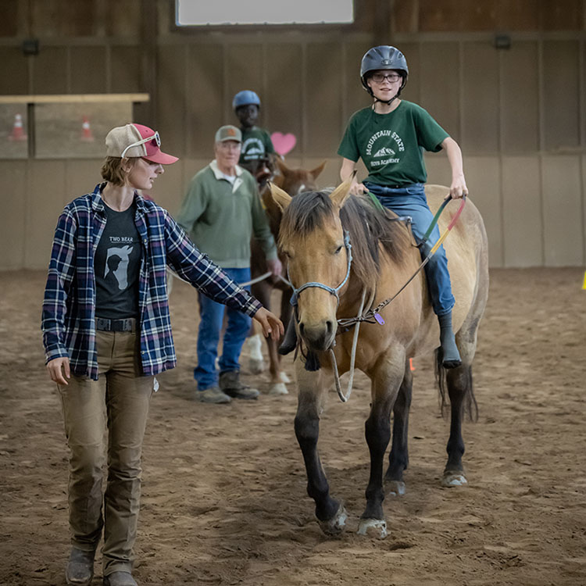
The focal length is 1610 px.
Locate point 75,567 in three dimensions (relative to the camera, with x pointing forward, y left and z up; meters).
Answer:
(5.97, 0.81, -1.02)

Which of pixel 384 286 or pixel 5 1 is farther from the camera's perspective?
pixel 5 1

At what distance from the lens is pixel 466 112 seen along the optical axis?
1271 inches

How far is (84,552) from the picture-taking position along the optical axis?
239 inches

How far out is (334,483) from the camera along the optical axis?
863 cm

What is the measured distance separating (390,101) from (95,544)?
3032 millimetres

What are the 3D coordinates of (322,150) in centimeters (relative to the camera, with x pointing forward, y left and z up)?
(3266, -59, 289)

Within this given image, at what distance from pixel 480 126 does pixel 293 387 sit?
64.2ft

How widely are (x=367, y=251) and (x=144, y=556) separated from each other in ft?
5.48

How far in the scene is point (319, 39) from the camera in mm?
32125

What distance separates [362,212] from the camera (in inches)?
294

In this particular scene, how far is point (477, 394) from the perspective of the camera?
12.6 meters

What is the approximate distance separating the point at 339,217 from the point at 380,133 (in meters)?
1.39

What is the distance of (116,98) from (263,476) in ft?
78.3

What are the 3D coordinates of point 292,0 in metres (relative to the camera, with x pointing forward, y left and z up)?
(32.03, 0.01, 5.82)

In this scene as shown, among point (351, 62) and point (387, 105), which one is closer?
point (387, 105)

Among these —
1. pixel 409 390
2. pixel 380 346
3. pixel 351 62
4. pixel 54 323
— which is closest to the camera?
pixel 54 323

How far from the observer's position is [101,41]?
105 feet

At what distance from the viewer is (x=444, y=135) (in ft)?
26.6

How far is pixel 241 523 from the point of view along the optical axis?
24.5 ft

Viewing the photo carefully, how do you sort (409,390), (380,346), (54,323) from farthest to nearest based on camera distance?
(409,390)
(380,346)
(54,323)

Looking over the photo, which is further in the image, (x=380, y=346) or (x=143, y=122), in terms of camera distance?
(x=143, y=122)

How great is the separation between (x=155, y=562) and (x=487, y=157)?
26612 mm
